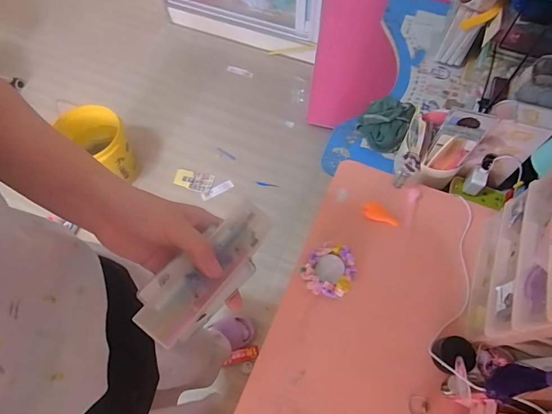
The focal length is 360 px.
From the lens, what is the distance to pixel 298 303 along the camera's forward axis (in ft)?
1.95

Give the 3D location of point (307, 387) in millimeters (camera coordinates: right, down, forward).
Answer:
(47, 269, 537)

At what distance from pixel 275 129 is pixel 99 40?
1183mm

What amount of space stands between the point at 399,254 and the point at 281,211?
86.4 centimetres

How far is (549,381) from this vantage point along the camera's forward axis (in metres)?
0.28

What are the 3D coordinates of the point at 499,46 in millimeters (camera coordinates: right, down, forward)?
(493, -354, 794)

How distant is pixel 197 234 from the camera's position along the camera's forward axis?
29.8 cm

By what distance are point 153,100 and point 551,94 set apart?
162.4 cm

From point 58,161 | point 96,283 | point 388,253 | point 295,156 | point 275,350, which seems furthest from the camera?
point 295,156

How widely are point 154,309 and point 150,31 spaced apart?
6.968 ft

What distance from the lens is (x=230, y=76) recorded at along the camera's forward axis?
5.904 feet

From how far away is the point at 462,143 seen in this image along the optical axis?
63.3 cm

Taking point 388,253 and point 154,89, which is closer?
point 388,253

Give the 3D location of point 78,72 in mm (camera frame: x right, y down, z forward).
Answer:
(-1007, -686, 1843)

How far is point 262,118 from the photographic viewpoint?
1.71m

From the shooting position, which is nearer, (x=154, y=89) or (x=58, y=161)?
(x=58, y=161)

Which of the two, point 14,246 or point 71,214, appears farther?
point 71,214

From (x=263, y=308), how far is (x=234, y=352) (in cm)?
17.8

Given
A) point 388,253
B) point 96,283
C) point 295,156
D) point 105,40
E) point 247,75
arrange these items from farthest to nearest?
point 105,40 > point 247,75 > point 295,156 > point 388,253 > point 96,283

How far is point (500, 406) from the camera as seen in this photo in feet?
1.39

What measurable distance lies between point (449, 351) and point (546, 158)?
0.38 metres

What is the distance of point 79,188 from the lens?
290mm

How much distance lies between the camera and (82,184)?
0.955 feet
